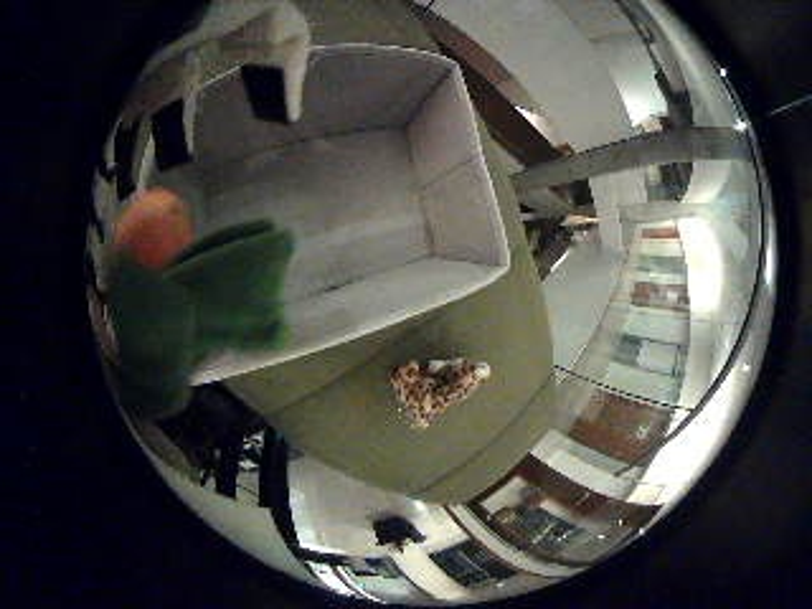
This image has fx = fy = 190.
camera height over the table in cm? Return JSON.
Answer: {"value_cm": 31.0}
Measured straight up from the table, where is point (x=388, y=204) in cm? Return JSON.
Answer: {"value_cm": 3.2}
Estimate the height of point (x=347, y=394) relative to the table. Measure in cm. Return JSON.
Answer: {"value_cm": 0.0}
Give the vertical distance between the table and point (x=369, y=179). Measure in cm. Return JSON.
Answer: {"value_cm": 3.3}
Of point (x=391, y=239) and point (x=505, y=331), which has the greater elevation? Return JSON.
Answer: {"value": "point (x=391, y=239)"}
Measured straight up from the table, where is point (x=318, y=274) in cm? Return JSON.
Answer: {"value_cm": 2.8}
